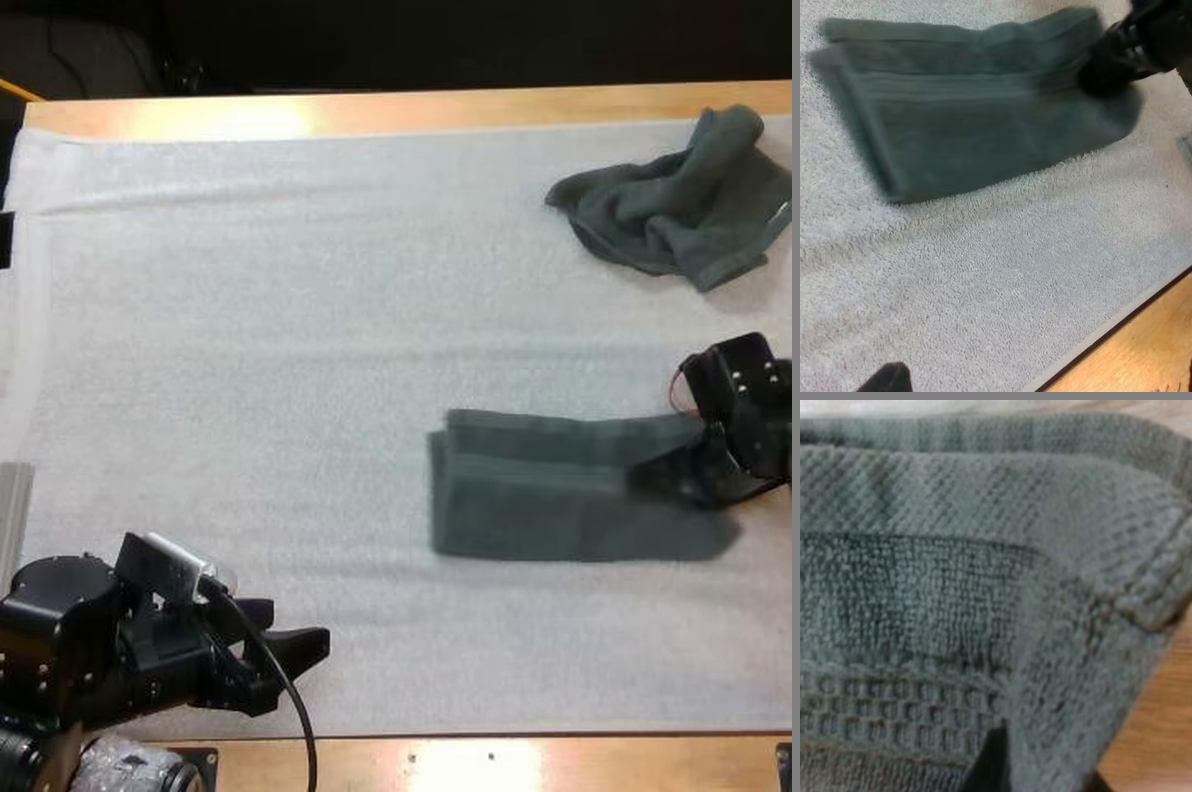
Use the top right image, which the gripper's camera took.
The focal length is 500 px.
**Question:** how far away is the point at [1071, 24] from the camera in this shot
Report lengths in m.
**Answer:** 0.461 metres

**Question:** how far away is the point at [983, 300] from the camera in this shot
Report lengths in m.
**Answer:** 0.339 metres

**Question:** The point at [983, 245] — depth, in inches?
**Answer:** 14.0 inches

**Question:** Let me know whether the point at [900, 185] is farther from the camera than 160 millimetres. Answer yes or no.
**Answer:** yes

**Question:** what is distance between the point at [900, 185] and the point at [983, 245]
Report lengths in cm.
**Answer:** 7.2 centimetres

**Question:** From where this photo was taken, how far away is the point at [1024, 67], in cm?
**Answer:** 43.3 centimetres

